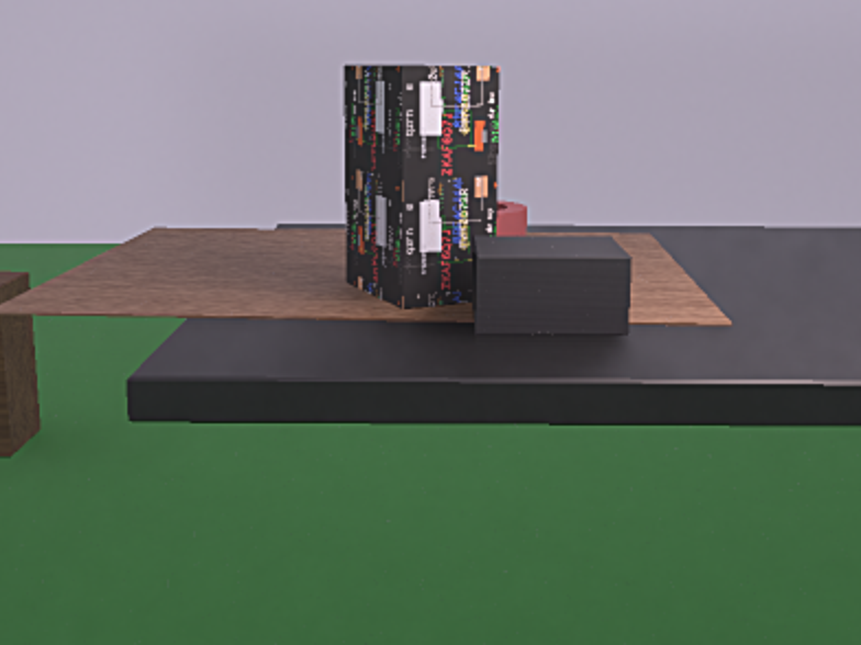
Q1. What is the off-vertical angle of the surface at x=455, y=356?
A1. Roughly 90°

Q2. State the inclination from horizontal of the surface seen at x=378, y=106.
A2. Roughly 90°

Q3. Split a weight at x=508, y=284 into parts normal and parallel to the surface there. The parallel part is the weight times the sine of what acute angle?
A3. Roughly 90°

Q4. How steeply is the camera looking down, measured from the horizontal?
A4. Roughly 13°

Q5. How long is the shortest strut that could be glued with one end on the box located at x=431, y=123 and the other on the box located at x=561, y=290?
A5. Roughly 0.012 meters

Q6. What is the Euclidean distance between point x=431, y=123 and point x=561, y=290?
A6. Roughly 0.158 meters

